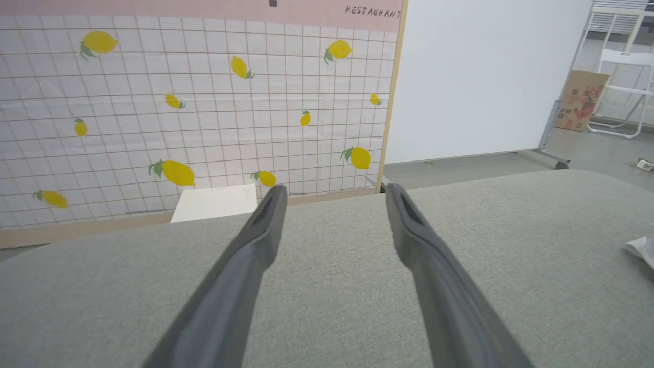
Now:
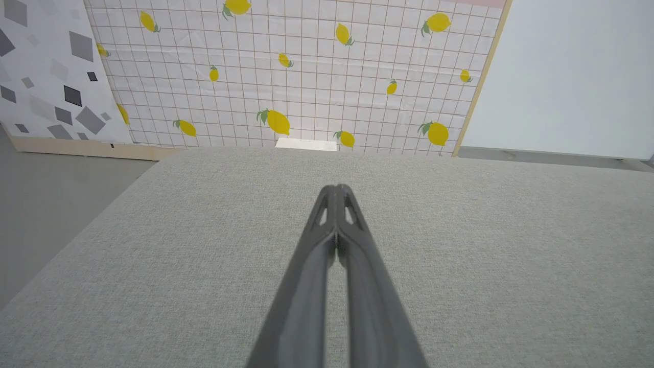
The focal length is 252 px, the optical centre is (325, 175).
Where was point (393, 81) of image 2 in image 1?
[305, 111]
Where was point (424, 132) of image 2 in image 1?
[347, 158]
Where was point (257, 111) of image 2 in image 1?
[148, 164]
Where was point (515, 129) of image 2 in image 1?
[427, 141]
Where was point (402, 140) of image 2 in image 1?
[327, 170]
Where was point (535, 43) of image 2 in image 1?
[430, 61]
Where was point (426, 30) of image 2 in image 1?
[329, 58]
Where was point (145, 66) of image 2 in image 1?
out of view
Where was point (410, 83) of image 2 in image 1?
[323, 111]
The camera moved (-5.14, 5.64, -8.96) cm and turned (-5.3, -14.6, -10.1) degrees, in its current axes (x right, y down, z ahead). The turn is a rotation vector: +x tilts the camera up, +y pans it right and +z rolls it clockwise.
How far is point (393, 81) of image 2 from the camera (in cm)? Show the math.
Same point in image 1: (305, 111)
Lens distortion: small
Corrected for the turn = (305, 111) rotated by (5.3, 14.6, 10.1) degrees = (384, 87)
Parallax in x = 384 − 393 = -9 px, too small to triangulate
Depth by eye ≈ 84.1 cm
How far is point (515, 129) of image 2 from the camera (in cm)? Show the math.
Same point in image 1: (427, 141)
Lens distortion: small
Corrected for the turn = (427, 141) rotated by (5.3, 14.6, 10.1) degrees = (522, 138)
Parallax in y = 138 − 129 = 9 px, too small to triangulate
Depth by eye ≈ 112.6 cm
